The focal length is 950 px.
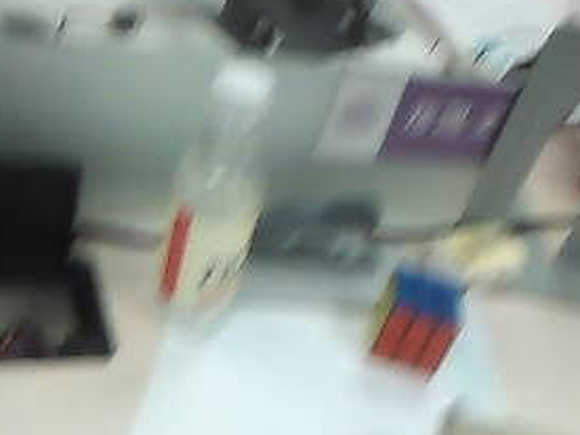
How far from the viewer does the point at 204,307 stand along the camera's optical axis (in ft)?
2.35

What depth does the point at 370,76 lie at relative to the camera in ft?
2.57

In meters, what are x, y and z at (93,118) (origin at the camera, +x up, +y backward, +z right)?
(0.074, -0.735, -0.149)

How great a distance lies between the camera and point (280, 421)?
689mm

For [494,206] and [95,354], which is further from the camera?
[494,206]

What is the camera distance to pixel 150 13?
3.307ft

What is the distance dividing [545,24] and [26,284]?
90.9 centimetres

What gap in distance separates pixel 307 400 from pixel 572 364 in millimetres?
266

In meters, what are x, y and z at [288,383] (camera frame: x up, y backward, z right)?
(-0.127, -0.720, -0.001)

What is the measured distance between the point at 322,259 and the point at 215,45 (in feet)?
0.96

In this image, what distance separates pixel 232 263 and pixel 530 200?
0.45 meters

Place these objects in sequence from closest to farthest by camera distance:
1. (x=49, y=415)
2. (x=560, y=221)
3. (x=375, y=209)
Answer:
(x=49, y=415) → (x=375, y=209) → (x=560, y=221)

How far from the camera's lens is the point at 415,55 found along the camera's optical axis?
3.731ft

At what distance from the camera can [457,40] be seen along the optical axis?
49.23 inches

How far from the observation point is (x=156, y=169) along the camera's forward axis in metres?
0.78

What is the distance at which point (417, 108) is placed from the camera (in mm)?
816

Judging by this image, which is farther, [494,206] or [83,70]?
[494,206]

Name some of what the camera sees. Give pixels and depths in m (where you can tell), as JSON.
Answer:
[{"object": "puzzle cube", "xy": [417, 322], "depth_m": 0.739}, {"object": "clear bottle", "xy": [213, 206]}]
